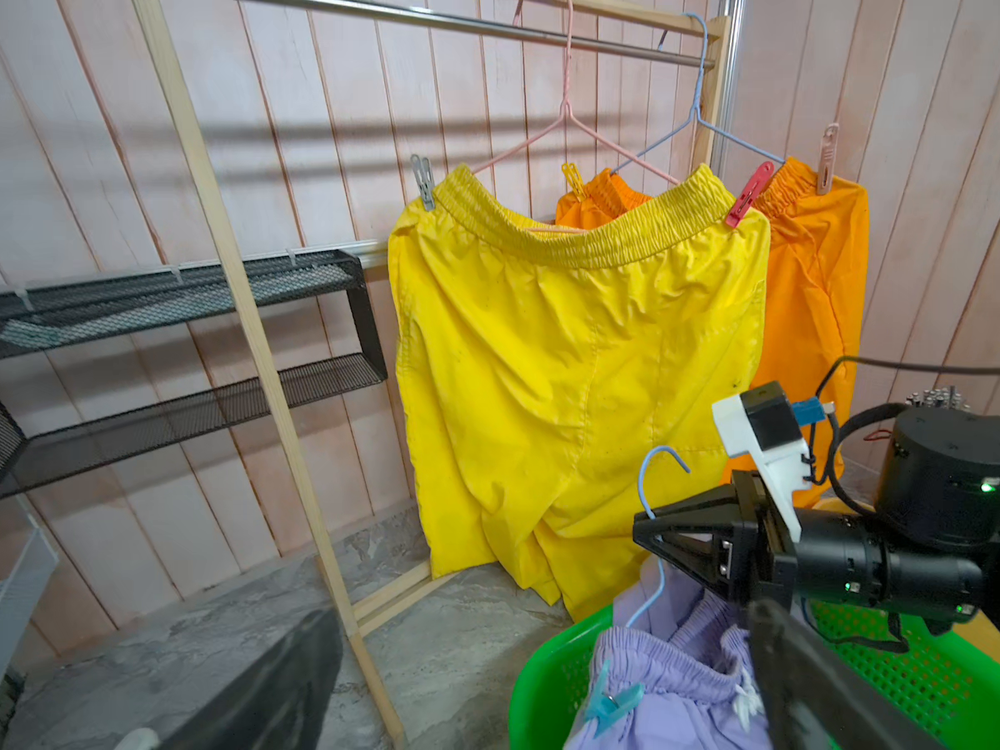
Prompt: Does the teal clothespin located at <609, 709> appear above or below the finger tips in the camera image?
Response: below

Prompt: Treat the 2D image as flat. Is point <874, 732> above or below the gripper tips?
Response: below

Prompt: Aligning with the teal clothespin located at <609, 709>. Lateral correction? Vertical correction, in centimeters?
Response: right: 4.3 / down: 21.2

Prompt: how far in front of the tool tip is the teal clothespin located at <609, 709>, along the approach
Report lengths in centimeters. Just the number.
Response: 9.1

